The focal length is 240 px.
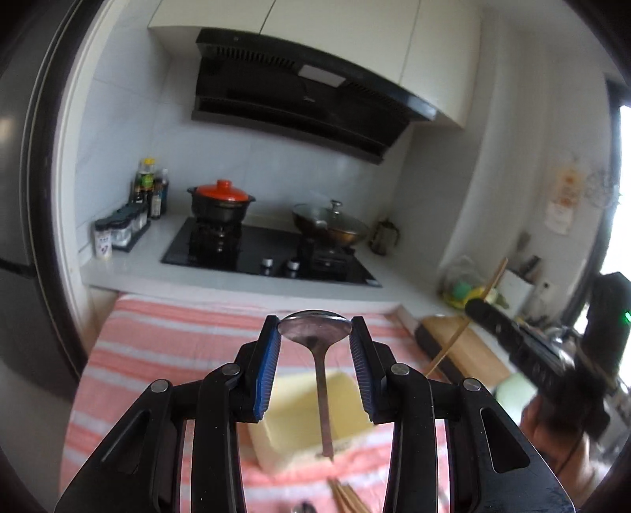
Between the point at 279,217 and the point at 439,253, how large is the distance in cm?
74.4

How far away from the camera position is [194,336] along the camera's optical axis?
0.485m

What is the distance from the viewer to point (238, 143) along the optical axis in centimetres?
94.1

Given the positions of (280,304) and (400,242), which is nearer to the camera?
(280,304)

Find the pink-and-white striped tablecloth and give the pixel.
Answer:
(165, 347)

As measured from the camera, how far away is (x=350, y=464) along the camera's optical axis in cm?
31.1

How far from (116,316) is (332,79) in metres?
0.968

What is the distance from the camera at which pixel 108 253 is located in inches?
20.17

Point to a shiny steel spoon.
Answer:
(315,334)

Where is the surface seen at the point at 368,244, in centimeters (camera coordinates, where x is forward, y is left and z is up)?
(131.3, -30.1, 9.3)

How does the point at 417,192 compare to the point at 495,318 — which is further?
the point at 417,192

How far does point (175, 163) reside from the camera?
2.902ft

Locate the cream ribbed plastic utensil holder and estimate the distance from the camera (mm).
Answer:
(311, 418), 320 mm

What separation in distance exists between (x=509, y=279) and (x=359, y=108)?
91.5cm

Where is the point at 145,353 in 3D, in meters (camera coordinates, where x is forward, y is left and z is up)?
(0.388, 0.345, -0.189)

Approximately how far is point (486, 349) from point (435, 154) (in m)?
0.860

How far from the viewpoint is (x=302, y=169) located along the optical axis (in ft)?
3.522

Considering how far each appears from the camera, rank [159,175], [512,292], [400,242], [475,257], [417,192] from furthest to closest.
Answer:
[400,242], [417,192], [475,257], [159,175], [512,292]

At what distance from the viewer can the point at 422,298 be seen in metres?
0.877

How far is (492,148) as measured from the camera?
28.31 inches
